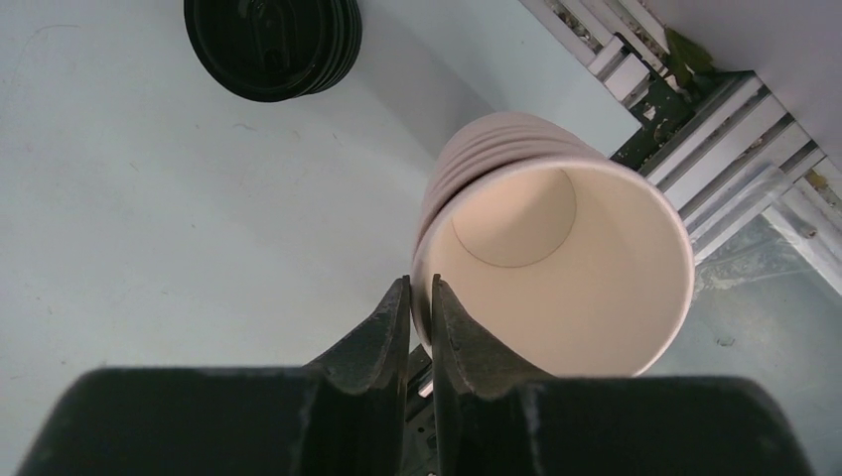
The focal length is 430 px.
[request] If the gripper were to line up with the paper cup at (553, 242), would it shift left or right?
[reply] right
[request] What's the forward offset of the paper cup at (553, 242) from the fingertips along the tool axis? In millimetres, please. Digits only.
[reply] 52
